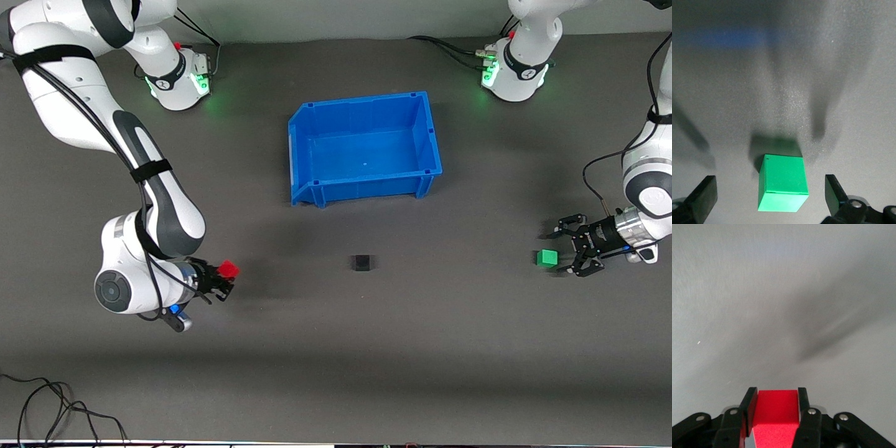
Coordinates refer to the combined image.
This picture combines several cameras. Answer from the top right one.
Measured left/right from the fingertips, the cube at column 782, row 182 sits 1 centimeter right.
